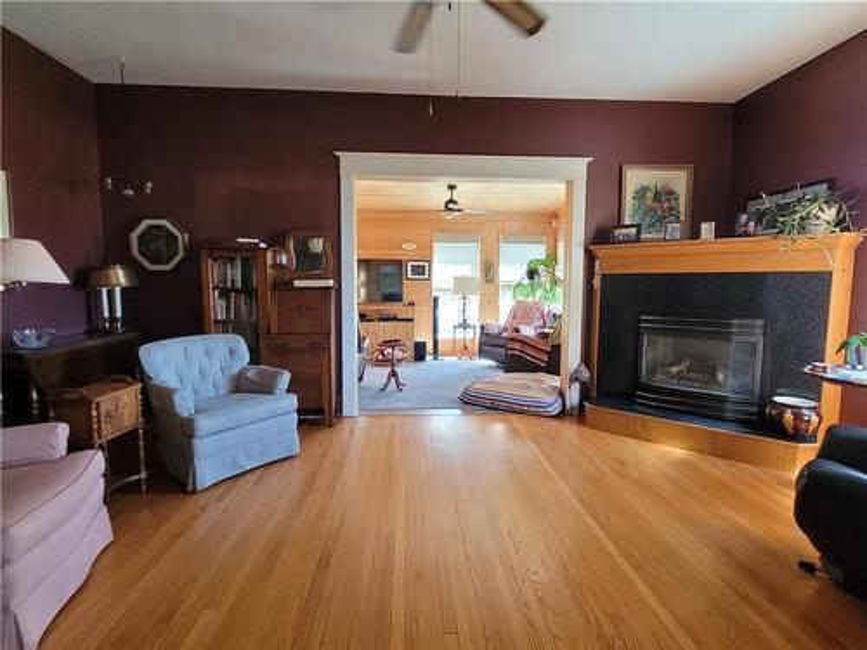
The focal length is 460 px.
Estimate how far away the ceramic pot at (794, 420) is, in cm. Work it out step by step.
Opposite edges: (767, 415), (821, 415)
True size: about 34.5 cm
Size in the image = 821 - 767 = 54 px
Depth = focal length * true size / size in the image = 460 * 34.5 / 54 = 293.9 cm
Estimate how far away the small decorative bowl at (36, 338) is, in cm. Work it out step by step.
Opposite edges: (11, 338), (54, 338)
True size: about 26.2 cm
Size in the image = 54 - 11 = 43 px
Depth = focal length * true size / size in the image = 460 * 26.2 / 43 = 280.3 cm
